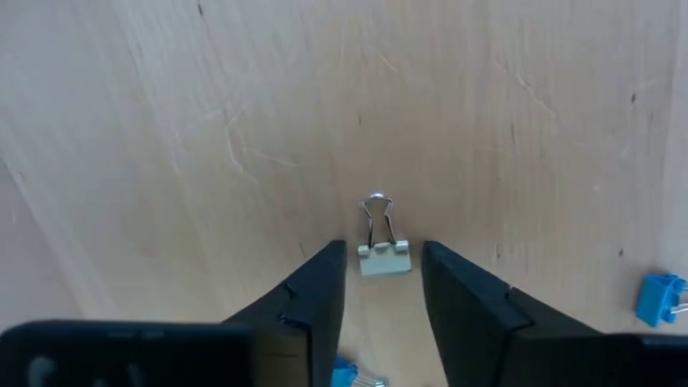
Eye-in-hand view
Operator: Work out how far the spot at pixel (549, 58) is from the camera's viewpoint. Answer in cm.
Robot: 8.1 cm
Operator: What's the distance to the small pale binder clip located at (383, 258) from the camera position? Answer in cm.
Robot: 9.5 cm
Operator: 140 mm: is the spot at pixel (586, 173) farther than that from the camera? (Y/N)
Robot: N
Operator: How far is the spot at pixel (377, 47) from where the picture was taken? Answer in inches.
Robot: 3.1 in
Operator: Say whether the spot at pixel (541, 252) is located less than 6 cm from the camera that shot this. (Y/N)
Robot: N
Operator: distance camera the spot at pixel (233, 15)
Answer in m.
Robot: 0.077 m
